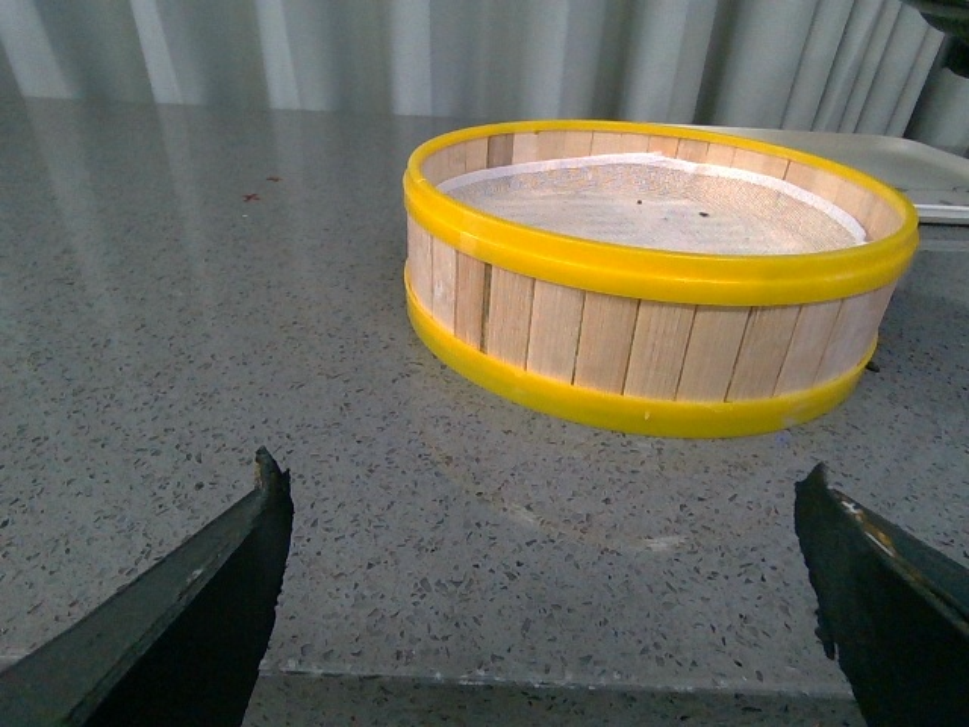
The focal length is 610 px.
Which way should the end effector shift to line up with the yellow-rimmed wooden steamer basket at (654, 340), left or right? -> Right
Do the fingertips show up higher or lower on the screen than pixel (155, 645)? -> Higher
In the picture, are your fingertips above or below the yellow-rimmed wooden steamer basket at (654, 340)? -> Below
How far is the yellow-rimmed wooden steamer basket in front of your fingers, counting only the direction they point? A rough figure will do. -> 97 millimeters
